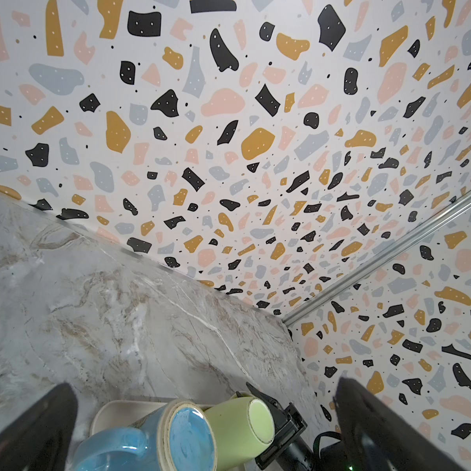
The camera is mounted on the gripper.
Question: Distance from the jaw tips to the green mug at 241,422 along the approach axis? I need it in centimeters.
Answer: 15.8 cm

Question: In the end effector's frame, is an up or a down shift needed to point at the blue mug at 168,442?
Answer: Down

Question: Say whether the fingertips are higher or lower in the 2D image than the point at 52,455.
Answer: Higher

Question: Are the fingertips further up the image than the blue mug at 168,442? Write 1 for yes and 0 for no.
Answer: 1

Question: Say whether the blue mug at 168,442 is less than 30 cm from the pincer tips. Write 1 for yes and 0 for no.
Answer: 1

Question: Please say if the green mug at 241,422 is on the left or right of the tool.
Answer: Right

